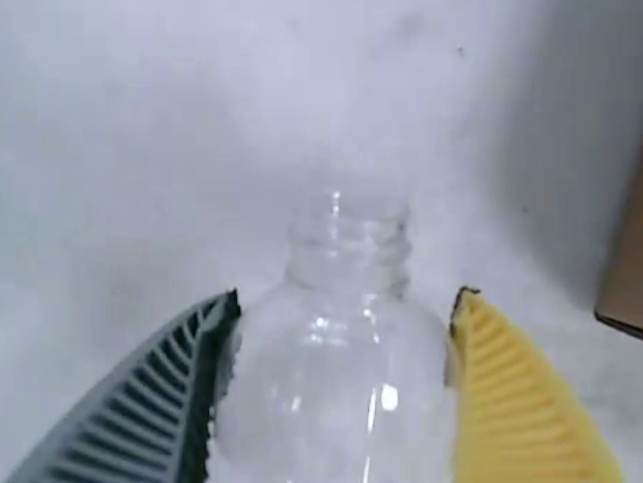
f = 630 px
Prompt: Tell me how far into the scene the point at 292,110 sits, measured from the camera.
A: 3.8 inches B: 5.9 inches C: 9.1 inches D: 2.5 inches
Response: B

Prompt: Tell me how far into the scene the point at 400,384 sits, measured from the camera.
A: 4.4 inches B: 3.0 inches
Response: A

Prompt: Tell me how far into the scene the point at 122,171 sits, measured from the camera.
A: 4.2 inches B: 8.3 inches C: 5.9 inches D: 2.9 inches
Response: C

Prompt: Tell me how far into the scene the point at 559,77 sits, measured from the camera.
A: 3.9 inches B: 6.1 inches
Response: B

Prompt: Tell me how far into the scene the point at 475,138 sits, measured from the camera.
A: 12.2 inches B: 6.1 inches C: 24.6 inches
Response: B

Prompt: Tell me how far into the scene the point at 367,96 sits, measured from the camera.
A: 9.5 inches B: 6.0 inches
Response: B

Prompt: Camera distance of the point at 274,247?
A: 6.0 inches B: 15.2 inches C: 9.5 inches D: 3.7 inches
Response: A

